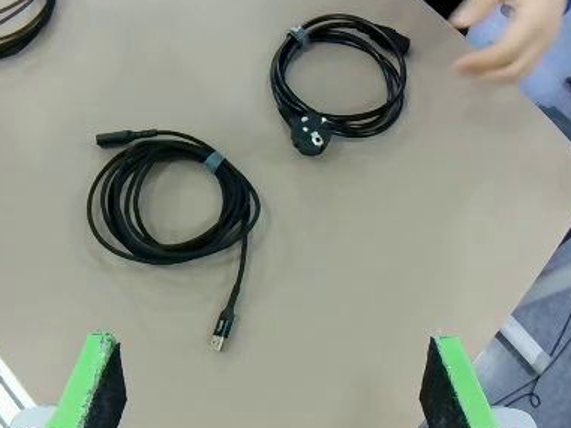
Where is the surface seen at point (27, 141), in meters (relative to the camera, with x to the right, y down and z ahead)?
(-0.245, -0.069, 0.473)

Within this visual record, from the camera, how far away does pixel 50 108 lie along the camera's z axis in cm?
48.9

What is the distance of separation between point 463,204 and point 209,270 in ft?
0.856

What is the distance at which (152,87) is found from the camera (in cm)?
51.3

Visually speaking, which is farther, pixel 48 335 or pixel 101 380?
pixel 48 335

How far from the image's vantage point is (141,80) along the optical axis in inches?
20.27

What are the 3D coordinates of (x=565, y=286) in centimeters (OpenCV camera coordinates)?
(61.3, 15.9, 107.1)

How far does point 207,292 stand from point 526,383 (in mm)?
1299

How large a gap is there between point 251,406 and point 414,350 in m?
0.154

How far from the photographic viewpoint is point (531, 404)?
1.395 meters

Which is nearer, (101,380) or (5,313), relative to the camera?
(101,380)

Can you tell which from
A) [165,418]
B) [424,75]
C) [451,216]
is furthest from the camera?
[424,75]

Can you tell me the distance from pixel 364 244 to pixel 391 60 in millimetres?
217

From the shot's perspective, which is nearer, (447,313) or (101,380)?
(101,380)

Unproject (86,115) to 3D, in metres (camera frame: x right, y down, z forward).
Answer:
(-0.191, -0.094, 0.492)

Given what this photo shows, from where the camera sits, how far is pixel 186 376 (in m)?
0.430

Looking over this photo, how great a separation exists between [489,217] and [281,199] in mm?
216

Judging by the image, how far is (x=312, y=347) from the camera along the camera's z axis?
0.456 metres

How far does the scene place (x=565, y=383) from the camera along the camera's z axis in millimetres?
1429

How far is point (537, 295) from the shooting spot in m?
1.133

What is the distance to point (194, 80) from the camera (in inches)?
20.62

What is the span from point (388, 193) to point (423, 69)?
163mm

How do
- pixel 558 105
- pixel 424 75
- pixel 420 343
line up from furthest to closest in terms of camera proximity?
pixel 558 105 > pixel 424 75 > pixel 420 343
